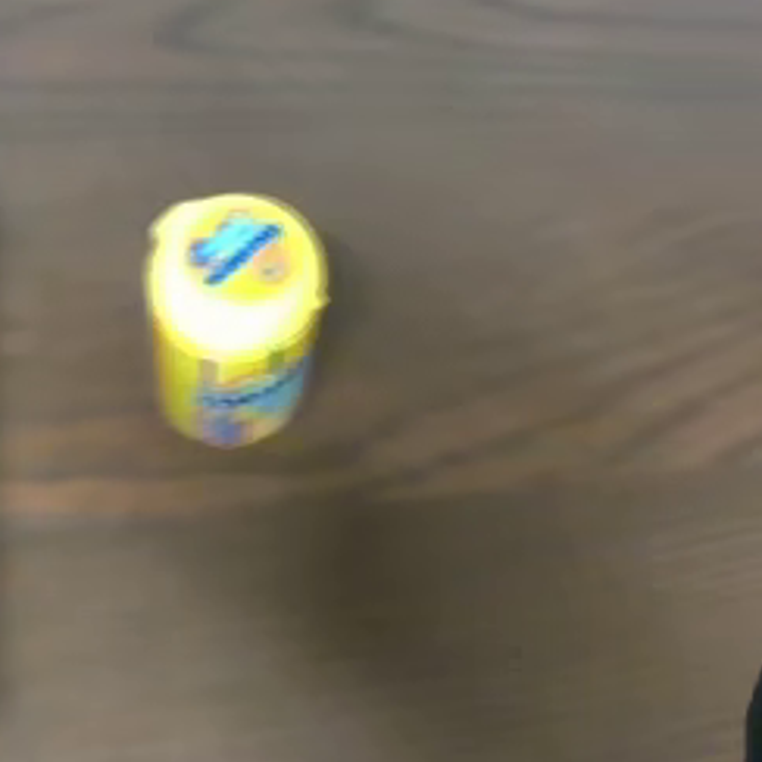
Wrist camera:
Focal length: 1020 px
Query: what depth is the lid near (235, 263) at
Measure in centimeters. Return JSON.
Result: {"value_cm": 32}
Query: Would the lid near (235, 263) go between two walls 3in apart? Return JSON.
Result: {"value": true}
